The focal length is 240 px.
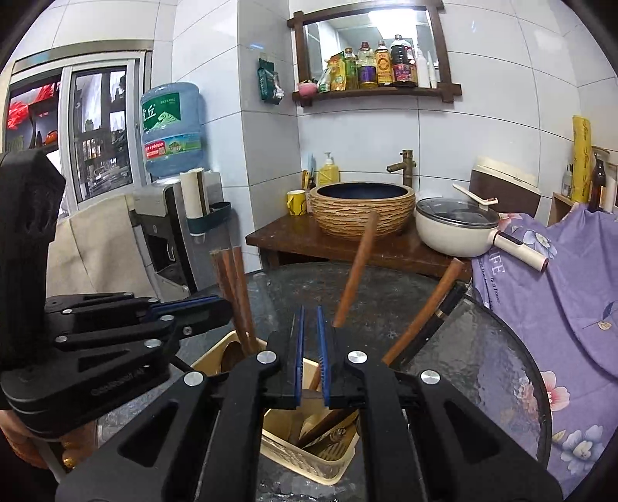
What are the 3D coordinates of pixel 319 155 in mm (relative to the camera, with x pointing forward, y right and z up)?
(1114, 54, 464)

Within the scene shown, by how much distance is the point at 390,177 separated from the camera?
1.00 m

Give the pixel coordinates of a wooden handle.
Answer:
(356, 271)

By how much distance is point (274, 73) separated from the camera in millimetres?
804

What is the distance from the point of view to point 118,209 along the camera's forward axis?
804 mm

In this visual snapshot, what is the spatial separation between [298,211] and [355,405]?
1.05 metres

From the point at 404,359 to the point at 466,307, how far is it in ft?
1.33

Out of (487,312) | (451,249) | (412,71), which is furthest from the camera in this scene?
(412,71)

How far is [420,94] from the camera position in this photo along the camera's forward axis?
74.1 centimetres

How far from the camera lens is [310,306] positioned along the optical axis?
1.608 ft

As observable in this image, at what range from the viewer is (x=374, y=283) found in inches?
21.57

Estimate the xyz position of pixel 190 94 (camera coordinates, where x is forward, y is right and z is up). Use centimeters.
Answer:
(70.5, -46.6, 61.3)

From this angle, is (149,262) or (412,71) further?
(149,262)

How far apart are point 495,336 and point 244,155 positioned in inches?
37.03

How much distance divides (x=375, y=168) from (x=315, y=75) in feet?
1.86

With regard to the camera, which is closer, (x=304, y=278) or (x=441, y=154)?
(x=304, y=278)

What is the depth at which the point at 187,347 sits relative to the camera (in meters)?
0.38

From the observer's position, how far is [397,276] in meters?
0.56
